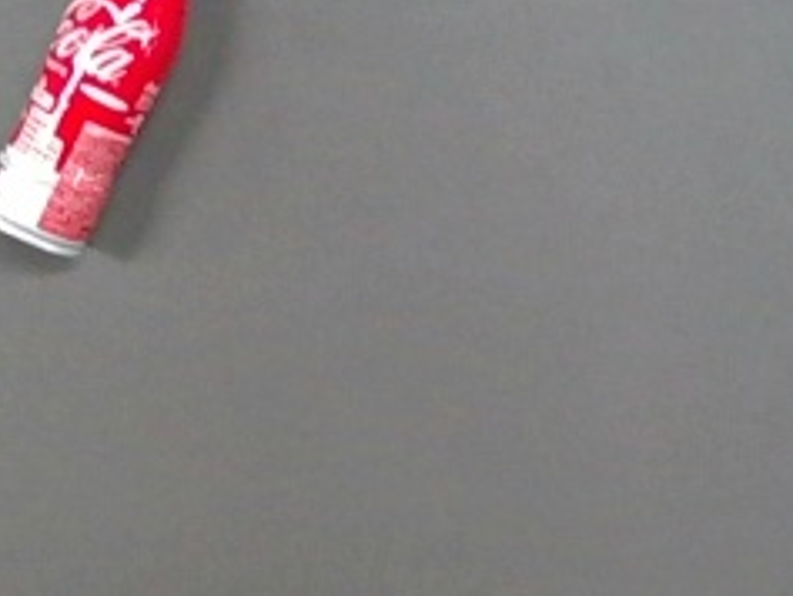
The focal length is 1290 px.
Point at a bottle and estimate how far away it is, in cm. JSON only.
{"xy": [115, 41], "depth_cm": 58.3}
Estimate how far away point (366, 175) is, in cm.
63.5
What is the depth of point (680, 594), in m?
0.68
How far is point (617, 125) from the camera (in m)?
0.63
